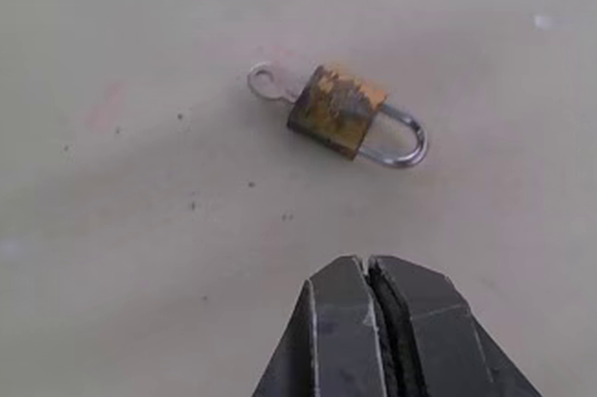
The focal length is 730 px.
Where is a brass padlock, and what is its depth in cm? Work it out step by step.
Position in the image: (336, 108)
Endpoints: (254, 67), (424, 153)
Apparent size = sqrt((424 - 254)**2 + (153 - 67)**2) = 191 px
Physical size ~ 5.9 cm
Depth = focal length * physical size / apparent size = 730 * 5.9 / 191 = 22.5 cm
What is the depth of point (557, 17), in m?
0.253
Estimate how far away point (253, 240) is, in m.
0.204
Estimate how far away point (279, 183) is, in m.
0.213
